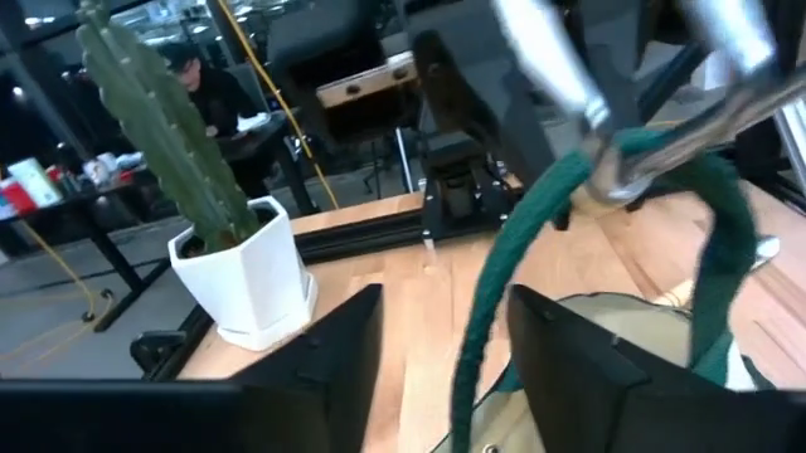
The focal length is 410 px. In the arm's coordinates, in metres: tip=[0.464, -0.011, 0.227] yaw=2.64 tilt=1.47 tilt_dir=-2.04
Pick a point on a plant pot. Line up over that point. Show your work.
Plant pot: pixel (252, 272)
Where the gripper would land: below the picture
Gap right in the picture ~ -0.218 m
Gap up in the picture ~ 0.287 m
Picture right, in the arm's axes = (cos(yaw), sin(yaw)) = (cos(2.64), sin(2.64)) = (-0.877, 0.481)
Picture up, in the arm's axes = (-sin(yaw), cos(yaw)) = (-0.481, -0.877)
Move = gap right * picture right + gap up * picture up = -0.218 * (-0.877, 0.481) + 0.287 * (-0.481, -0.877) = (0.053, -0.357) m
Target = tip + move = (0.464, -0.011) + (0.053, -0.357) = (0.517, -0.368) m
Length of the move = sqrt(0.053**2 + (-0.357)**2) = 0.361 m
Lined up before the move (within 0.02 m)? 0.361 >= 0.02, so no
